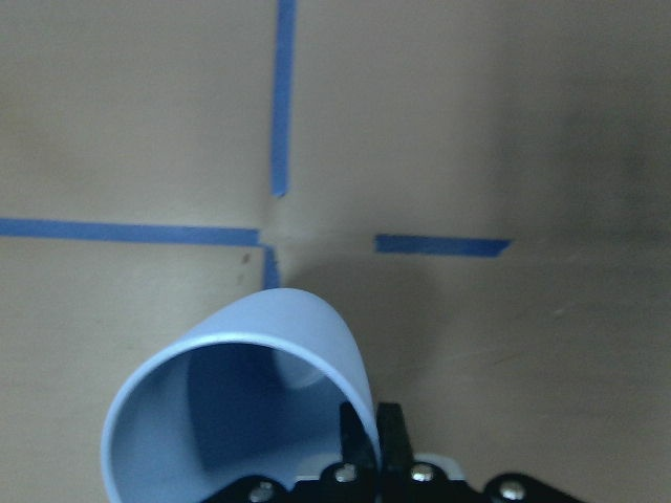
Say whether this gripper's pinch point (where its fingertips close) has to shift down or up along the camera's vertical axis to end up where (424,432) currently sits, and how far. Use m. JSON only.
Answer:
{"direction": "down", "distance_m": 0.044}

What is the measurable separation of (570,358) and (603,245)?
6.5 cm

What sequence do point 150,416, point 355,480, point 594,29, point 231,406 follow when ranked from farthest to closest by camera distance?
point 594,29 > point 231,406 > point 150,416 > point 355,480

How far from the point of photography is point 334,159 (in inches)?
10.30

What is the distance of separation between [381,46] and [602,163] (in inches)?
5.26

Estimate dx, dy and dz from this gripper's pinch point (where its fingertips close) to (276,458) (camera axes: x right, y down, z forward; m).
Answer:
(-0.037, 0.025, 0.034)

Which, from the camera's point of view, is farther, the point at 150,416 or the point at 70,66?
the point at 70,66

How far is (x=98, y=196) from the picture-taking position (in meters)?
0.266

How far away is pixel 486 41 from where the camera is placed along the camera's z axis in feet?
0.837

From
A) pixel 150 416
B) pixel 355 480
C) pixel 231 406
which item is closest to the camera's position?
pixel 355 480

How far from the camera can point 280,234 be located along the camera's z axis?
0.871 feet

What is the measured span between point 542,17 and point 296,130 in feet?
0.467

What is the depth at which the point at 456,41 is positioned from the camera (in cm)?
25.6

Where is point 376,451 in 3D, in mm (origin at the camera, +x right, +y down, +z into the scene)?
(10, 53, 129)

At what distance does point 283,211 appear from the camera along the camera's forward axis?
264 mm

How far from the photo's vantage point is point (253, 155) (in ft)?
0.861

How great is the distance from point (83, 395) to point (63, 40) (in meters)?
0.196

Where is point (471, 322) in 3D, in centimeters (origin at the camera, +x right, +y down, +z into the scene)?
(7.2, 3.9, 26.7)

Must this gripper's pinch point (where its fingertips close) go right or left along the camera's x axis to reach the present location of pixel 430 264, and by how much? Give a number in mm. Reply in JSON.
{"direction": "right", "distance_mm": 38}

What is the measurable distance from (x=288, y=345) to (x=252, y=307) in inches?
1.88

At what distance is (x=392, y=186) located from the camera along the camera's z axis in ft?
0.860

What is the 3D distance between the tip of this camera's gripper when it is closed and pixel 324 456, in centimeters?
4.2

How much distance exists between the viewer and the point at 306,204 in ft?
0.866

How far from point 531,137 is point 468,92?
41mm

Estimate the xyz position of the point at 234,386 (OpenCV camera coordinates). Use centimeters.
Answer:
(-4.8, 6.2, 22.1)
